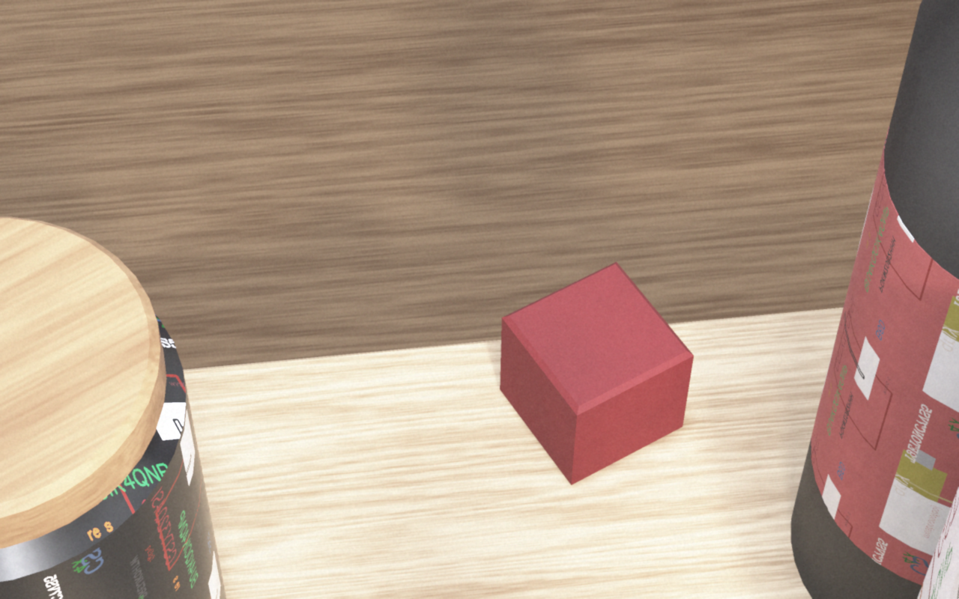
Question: From where the camera sits, does the spot at pixel (826, 496) lie nearer than the spot at pixel (828, 220)? Reply YES or NO.
Answer: YES

Question: How much distance separates the camera from the block near (594, 372)? I need it in mm. Tell me briefly.
Answer: 529 millimeters or so.

Question: I'd like to know the distance between the block near (594, 372) and the spot at pixel (793, 475). I need it in mm. Tell me briefly.
Answer: Somewhere around 68 millimeters.

Question: Can you estimate how far the spot at pixel (485, 133) is from the spot at pixel (127, 487)? I need it in mm. Tell me briefly.
Answer: Approximately 1113 millimeters.

Question: For the spot at pixel (127, 487) and the spot at pixel (793, 475), whose distance to the camera is larger? Tell me briefly.
Answer: The spot at pixel (793, 475), I'd say.

